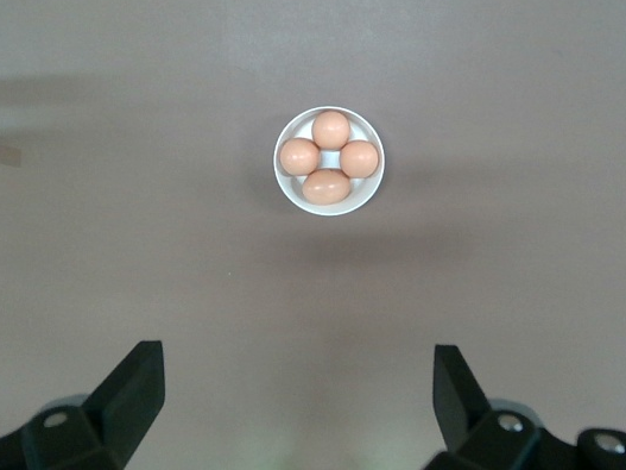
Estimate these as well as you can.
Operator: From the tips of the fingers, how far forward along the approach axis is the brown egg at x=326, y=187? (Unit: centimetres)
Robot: 35 centimetres
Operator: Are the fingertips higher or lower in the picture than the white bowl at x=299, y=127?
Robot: lower
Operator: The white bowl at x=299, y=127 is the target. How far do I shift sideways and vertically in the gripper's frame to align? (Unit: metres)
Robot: left by 0.02 metres, up by 0.08 metres
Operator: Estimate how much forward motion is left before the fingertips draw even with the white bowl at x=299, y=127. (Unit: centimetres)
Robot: 37 centimetres
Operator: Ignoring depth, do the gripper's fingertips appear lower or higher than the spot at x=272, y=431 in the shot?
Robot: higher
